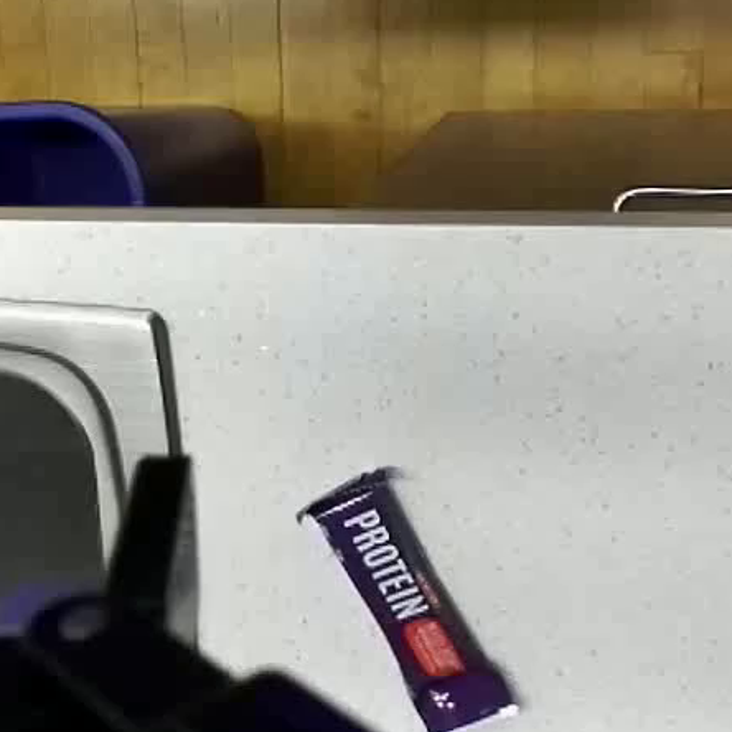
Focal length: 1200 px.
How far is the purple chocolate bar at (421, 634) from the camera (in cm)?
60.0
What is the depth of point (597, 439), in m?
0.55
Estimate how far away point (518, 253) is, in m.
0.53
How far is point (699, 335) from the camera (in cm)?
52.3
